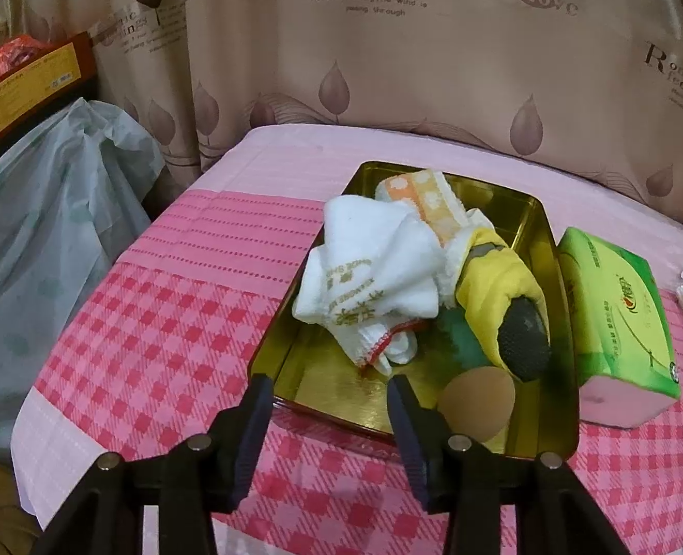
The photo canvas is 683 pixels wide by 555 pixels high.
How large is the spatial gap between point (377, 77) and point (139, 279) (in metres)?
0.399

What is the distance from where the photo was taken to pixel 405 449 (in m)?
0.087

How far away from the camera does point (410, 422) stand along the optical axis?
8.7 cm

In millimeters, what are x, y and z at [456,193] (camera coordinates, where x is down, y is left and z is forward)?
(-81, -109, 280)

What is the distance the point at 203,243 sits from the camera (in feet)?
0.957

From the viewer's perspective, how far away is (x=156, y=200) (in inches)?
29.88

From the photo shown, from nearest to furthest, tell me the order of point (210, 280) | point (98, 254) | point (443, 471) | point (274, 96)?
point (443, 471), point (210, 280), point (274, 96), point (98, 254)

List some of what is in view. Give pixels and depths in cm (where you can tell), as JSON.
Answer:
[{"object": "grey plastic bag", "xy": [9, 250]}, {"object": "orange dotted cloth", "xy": [430, 193], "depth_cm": 23.4}, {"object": "green tissue pack", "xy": [613, 312]}, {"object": "gold tin tray", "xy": [564, 436], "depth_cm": 12.1}, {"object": "white towel", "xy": [365, 271], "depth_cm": 16.2}]

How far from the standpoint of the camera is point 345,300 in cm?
15.7

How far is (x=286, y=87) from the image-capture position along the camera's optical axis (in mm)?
454

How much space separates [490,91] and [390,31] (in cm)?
15.6

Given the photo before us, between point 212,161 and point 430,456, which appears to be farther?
point 212,161

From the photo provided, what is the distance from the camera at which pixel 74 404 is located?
0.171 m

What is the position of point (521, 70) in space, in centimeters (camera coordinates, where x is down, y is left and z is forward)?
(-28.2, -24.5, 30.9)

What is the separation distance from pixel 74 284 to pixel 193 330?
1.746 feet

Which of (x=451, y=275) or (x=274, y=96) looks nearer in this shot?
(x=451, y=275)

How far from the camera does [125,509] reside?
0.152 feet

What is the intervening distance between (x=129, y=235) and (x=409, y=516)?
800 mm
